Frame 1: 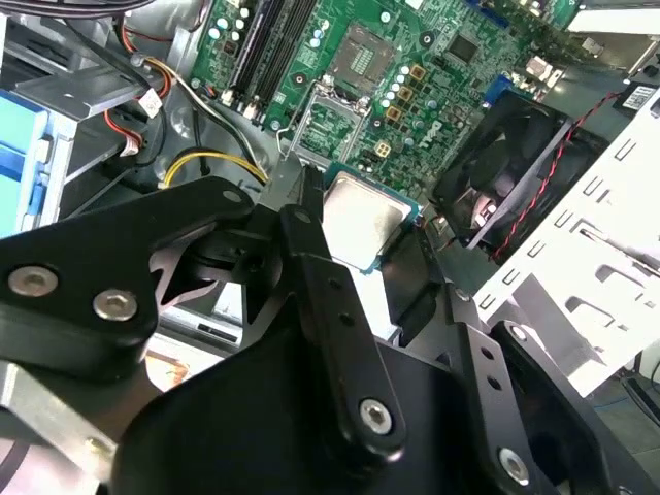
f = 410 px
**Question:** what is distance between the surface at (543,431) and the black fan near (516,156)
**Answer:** 19.4 centimeters

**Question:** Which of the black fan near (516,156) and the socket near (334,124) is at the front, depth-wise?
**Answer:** the black fan

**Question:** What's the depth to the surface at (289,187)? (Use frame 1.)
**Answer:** 29.8 centimeters

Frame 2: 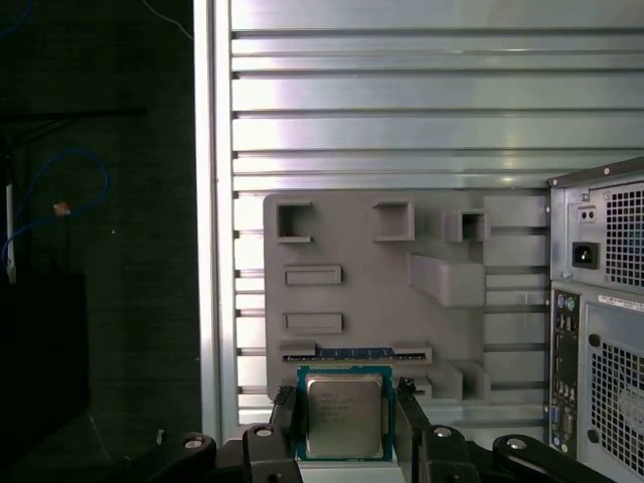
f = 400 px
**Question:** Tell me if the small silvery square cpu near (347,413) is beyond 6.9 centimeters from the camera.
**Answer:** yes

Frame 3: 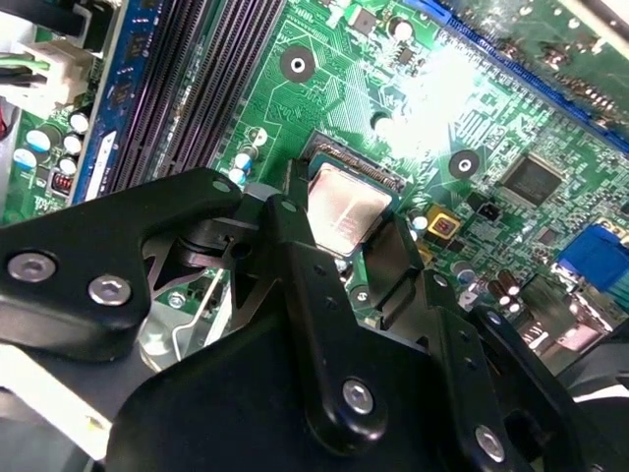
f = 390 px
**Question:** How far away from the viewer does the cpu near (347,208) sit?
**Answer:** 15.3 centimeters

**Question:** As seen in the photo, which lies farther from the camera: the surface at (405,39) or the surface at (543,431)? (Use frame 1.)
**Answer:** the surface at (405,39)

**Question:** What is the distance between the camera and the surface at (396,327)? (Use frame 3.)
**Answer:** 12.2 centimeters

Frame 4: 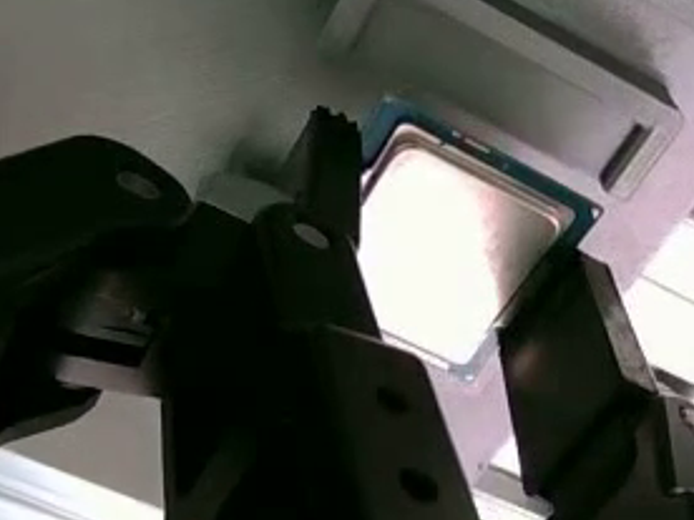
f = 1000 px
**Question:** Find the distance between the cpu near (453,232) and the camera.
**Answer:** 15.2 centimeters

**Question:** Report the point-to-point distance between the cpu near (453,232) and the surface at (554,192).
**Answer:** 1.6 centimeters

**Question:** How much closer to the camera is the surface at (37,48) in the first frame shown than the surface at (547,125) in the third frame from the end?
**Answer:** 10.7 centimeters

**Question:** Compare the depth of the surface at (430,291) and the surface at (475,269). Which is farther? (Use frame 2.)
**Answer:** the surface at (430,291)

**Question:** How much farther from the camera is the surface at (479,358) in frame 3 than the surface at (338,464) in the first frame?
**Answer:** 3.0 centimeters

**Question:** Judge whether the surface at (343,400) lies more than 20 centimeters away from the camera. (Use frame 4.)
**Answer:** no

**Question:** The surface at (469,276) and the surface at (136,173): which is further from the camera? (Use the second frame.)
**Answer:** the surface at (136,173)

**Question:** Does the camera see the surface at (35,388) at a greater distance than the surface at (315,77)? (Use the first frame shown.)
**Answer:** no

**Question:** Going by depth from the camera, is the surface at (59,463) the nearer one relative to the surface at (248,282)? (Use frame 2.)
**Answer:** no

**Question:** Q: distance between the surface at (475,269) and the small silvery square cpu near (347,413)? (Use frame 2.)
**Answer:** 15.1 centimeters

